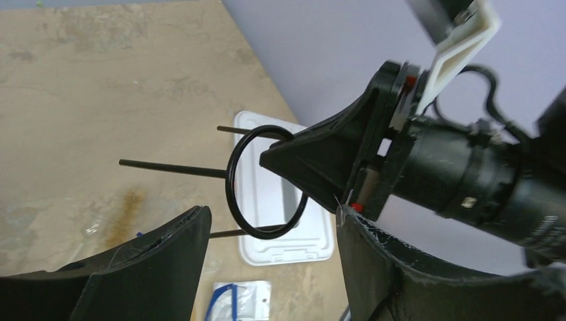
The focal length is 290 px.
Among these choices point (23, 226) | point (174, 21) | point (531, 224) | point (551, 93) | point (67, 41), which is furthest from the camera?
point (174, 21)

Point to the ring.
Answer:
(235, 194)

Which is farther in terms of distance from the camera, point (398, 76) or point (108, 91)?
point (108, 91)

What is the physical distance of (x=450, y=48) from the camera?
0.139 meters

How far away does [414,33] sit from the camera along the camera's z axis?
1.527ft

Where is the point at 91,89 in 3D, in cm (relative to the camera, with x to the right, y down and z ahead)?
(-29.0, -10.8, 41.9)

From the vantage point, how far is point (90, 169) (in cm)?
38.5

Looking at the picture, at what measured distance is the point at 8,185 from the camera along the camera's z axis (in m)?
0.330

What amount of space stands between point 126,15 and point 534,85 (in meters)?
0.654

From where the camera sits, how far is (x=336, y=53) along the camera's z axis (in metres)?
0.563

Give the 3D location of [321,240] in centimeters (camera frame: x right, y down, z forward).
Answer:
(6.8, 15.3, 57.2)

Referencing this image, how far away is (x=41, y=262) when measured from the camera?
0.325 meters

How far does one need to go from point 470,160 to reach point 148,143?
42.9 centimetres

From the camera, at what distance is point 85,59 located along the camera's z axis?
0.428 m

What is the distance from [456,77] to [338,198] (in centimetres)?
37.3

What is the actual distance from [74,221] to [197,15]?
0.456 m

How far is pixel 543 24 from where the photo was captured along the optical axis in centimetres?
37.2

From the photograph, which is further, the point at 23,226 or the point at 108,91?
the point at 108,91
